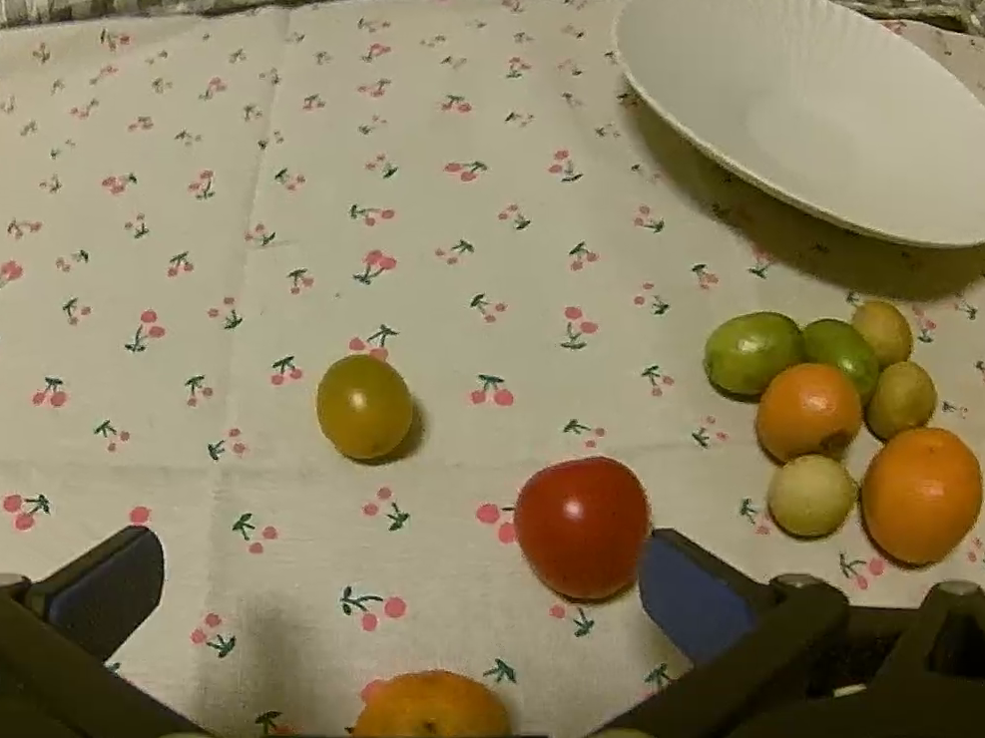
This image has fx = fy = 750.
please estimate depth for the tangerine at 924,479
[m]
0.181 m
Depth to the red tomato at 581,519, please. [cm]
18.5 cm
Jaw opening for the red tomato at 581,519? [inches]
1.4 in
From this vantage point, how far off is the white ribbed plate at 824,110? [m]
0.333 m
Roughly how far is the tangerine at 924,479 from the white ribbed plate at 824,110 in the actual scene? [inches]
9.3 in
